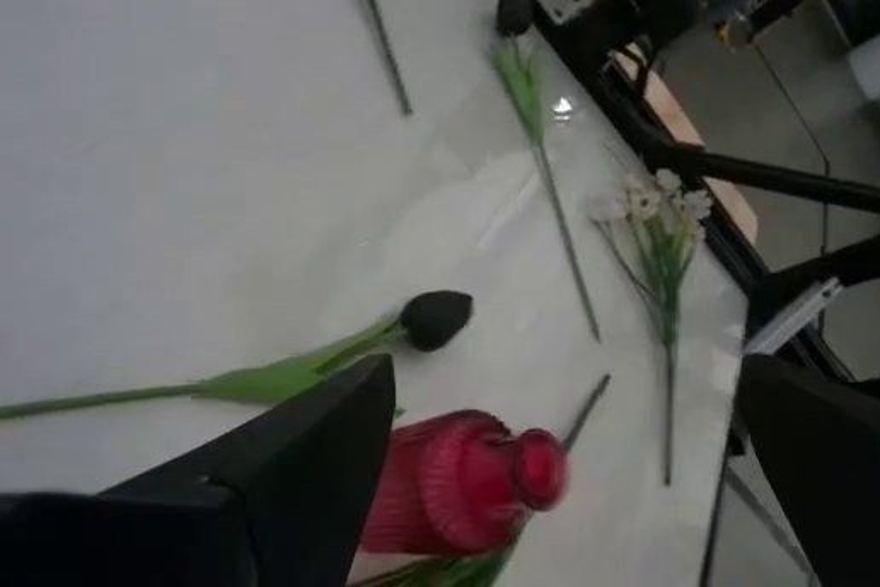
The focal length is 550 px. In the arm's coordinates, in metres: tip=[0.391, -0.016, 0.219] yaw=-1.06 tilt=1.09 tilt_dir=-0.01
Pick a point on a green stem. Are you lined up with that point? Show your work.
Green stem: at (46, 406)
Where the gripper would land if it went straight down: (213, 502)
Error right in the image ≈ -0.070 m
Error up in the image ≈ 0.028 m
Image right, in the arm's axes = (cos(yaw), sin(yaw)) = (cos(-1.06), sin(-1.06)) = (0.489, -0.872)
Image up, in the arm's axes = (-sin(yaw), cos(yaw)) = (0.872, 0.489)
Move = error right * image right + error up * image up = -0.070 * (0.489, -0.872) + 0.028 * (0.872, 0.489) = (-0.010, 0.075) m
Target = tip + move = (0.391, -0.016) + (-0.010, 0.075) = (0.381, 0.059) m
Length of the move = sqrt((-0.010)^2 + 0.075^2) = 0.076 m
Lined up (within 0.02 m)? 0.076 >= 0.02, so no
